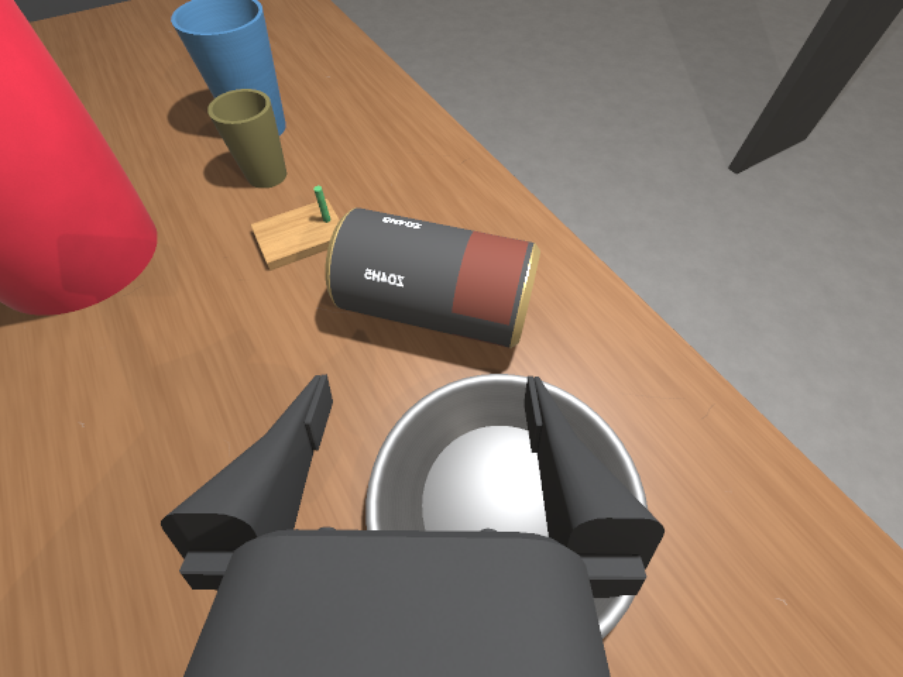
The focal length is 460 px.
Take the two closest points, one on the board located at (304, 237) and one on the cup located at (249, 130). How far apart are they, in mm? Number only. 43
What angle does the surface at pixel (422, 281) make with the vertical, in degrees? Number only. 45
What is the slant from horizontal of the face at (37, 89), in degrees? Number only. 88
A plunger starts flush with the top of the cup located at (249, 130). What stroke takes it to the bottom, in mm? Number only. 56
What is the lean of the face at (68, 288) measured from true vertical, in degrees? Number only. 6
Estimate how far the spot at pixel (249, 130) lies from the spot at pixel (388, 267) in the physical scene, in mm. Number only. 174
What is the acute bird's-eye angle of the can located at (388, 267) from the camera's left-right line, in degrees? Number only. 15
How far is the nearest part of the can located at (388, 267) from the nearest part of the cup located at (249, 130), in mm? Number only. 114
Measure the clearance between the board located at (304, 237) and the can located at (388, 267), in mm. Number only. 29
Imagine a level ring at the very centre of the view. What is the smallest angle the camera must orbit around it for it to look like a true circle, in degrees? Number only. 32
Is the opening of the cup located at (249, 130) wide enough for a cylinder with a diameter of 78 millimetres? no
